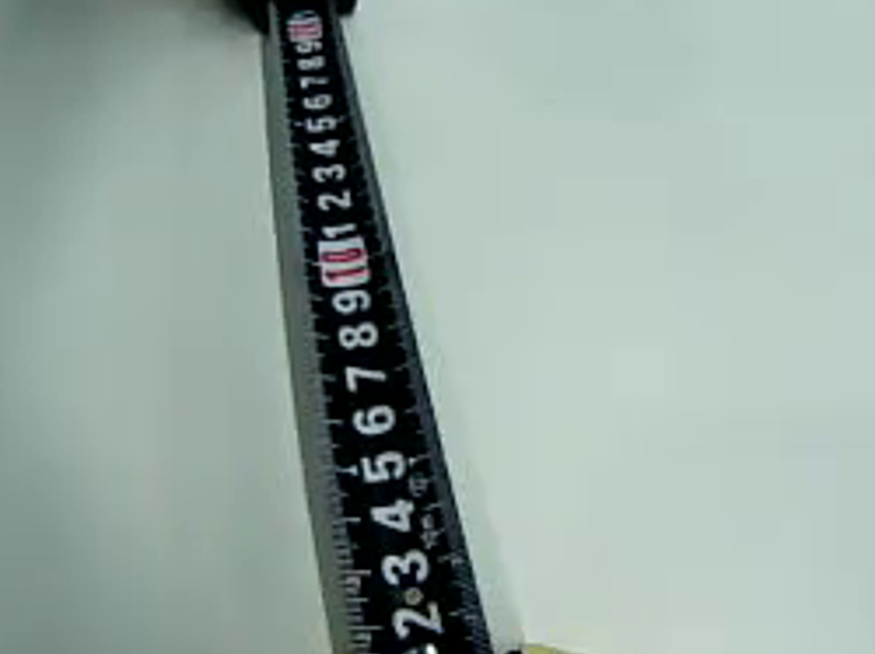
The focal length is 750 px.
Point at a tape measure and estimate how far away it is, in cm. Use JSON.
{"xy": [407, 620], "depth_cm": 12.2}
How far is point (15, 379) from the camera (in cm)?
16.3
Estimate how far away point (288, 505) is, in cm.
14.4
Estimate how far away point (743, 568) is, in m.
0.13
